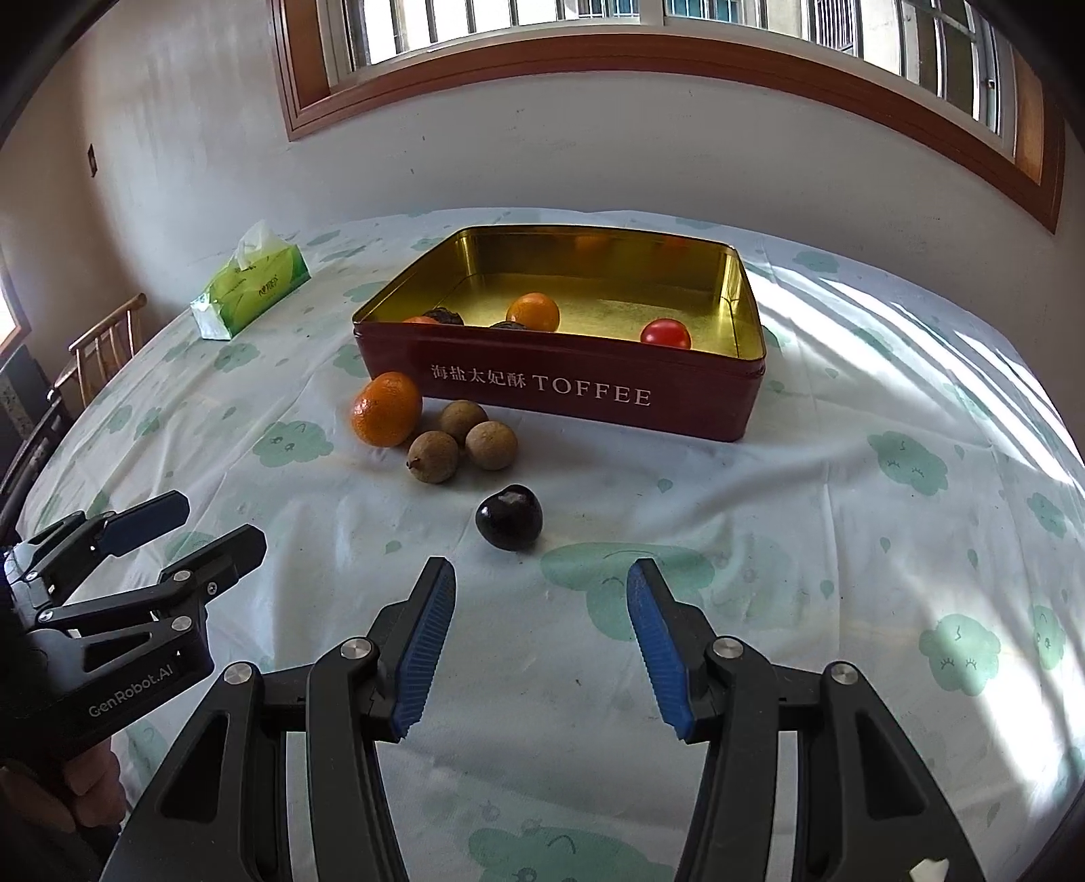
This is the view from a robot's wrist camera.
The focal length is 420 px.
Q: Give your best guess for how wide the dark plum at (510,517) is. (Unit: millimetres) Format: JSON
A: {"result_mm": 27}
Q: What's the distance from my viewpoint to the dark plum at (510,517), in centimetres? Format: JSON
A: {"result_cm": 16.3}
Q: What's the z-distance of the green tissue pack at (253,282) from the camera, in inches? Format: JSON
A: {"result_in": 14.0}
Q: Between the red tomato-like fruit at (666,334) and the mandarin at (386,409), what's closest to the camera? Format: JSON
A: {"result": "mandarin"}
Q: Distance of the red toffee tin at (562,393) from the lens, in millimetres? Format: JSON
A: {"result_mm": 215}
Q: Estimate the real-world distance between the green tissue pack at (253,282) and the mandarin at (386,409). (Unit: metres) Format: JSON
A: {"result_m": 0.337}
